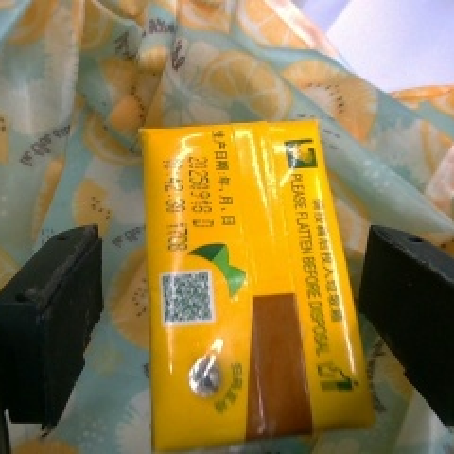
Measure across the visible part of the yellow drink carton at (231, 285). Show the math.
Actual size ≈ 3.9 cm
Endpoints: (148, 290), (348, 280)
Size in pixels = √((348 − 148)² + (290 − 280)²) = 200 px
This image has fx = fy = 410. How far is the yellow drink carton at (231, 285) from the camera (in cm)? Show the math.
Distance = focal length × actual size ÷ size in pixels = 410 × 3.9 ÷ 200 = 8.0 cm
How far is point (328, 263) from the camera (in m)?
0.080
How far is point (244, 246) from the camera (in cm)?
8.0
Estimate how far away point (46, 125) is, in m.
0.138
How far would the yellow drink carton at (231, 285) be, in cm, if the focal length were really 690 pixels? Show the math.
Distance = focal length × actual size ÷ size in pixels = 690 × 3.9 ÷ 200 = 13.5 cm
